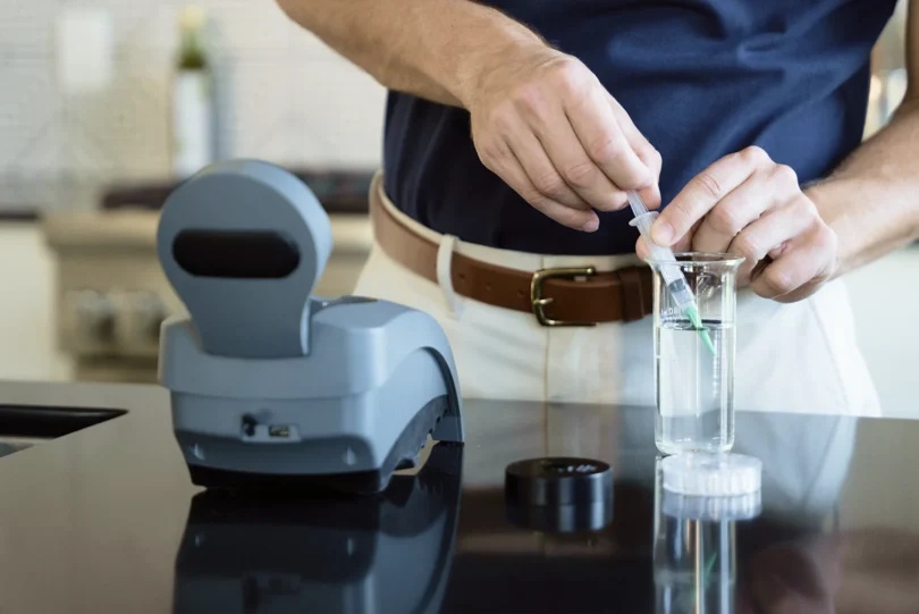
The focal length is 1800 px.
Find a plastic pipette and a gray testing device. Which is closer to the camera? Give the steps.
Plastic pipette: pixel (668, 270), depth ≈ 119.0 cm
Gray testing device: pixel (288, 346), depth ≈ 103.4 cm
Comparison: 103.4 < 119.0
Answer: gray testing device
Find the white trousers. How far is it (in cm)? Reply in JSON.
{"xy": [623, 352], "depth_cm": 149.9}
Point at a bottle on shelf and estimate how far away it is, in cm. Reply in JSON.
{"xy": [192, 99], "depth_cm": 293.5}
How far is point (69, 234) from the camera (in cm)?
276.5
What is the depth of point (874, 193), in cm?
147.6
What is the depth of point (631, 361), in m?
1.503
